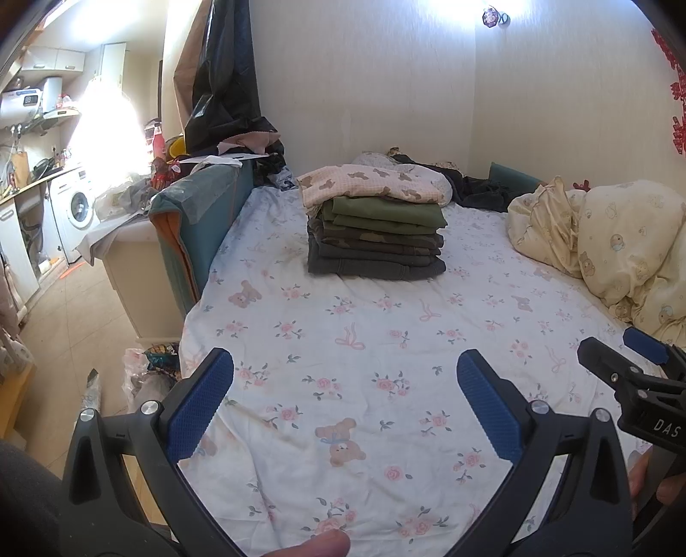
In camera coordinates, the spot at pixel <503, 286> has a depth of 22.3 in.
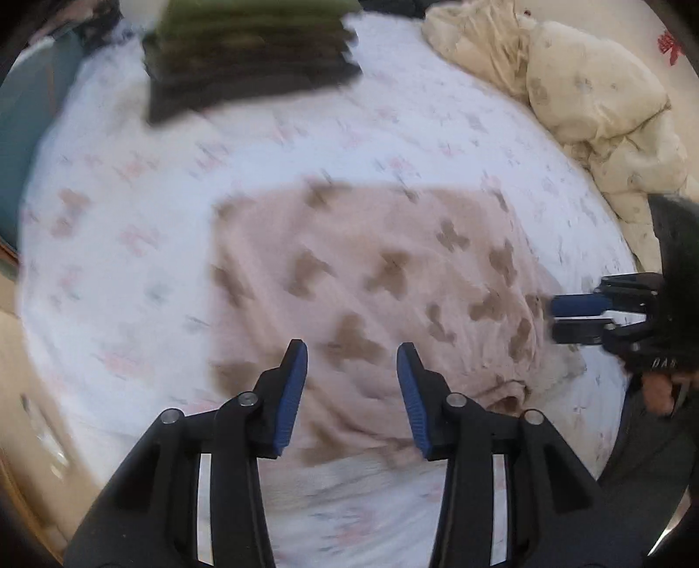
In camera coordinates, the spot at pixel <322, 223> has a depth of 8.9 in.
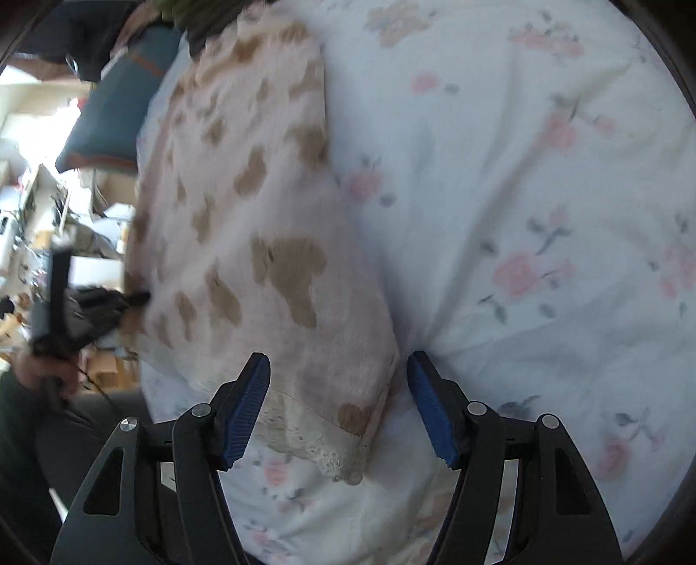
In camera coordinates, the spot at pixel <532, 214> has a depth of 3.5 in.
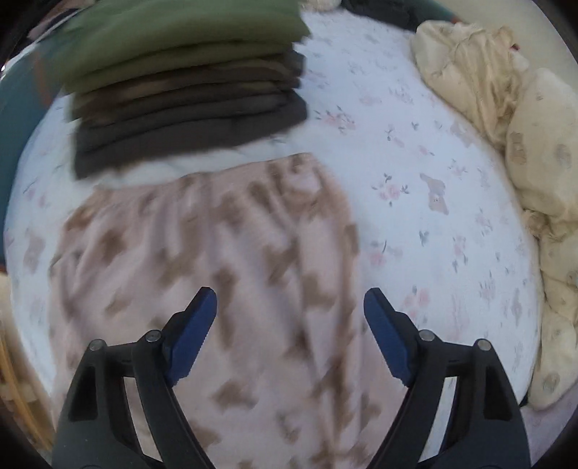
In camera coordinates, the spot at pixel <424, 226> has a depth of 9.7 in.
